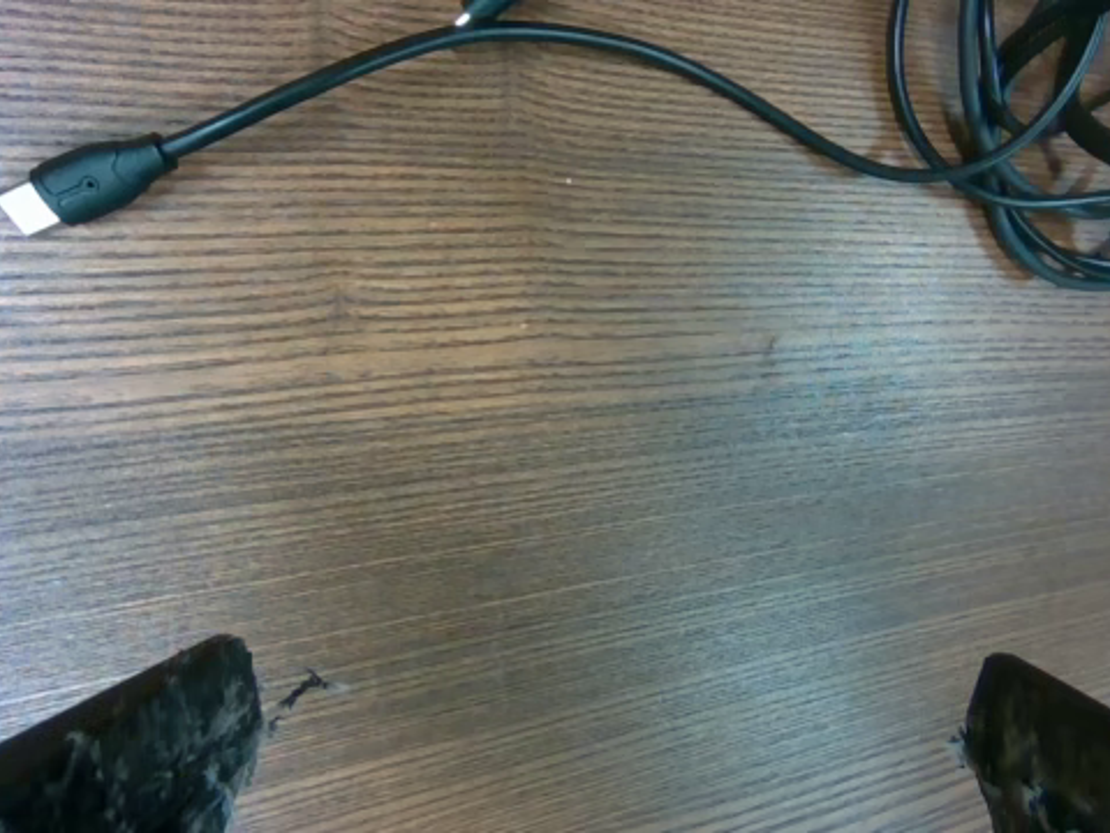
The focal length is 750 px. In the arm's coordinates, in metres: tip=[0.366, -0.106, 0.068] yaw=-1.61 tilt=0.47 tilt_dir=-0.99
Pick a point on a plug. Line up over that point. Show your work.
Plug: pixel (84, 183)
Spot straight below the gripper: (478, 502)
Gap right in the picture ≈ -0.067 m
Gap up in the picture ≈ 0.065 m
Picture right, in the arm's axes = (cos(yaw), sin(yaw)) = (cos(-1.61), sin(-1.61)) = (-0.039, -0.999)
Picture up, in the arm's axes = (-sin(yaw), cos(yaw)) = (0.999, -0.039)
Move = gap right × picture right + gap up × picture up = -0.067 × (-0.039, -0.999) + 0.065 × (0.999, -0.039) = (0.068, 0.064) m
New position = tip + move = (0.366, -0.106) + (0.068, 0.064) = (0.434, -0.042) m
Distance to move = √(0.068² + 0.064²) = 0.093 m
Lined up before moving (within 0.02 m)? 0.093 ≥ 0.02, so no
